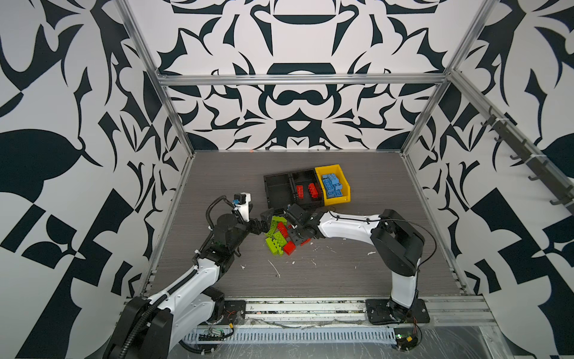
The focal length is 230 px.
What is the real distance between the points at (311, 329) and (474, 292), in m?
0.620
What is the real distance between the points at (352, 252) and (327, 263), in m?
0.110
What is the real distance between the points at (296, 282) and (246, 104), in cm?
79.6
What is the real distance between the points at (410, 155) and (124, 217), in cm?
137.9
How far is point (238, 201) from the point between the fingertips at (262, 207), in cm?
13.9
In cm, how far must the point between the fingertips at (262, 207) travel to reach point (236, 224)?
20.1
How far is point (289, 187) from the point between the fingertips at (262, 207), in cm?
20.9
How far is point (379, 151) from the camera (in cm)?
127.6
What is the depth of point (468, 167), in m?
0.855
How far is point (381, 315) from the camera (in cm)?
74.4
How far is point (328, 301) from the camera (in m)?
0.788
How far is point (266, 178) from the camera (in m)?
1.023
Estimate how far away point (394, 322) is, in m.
0.734
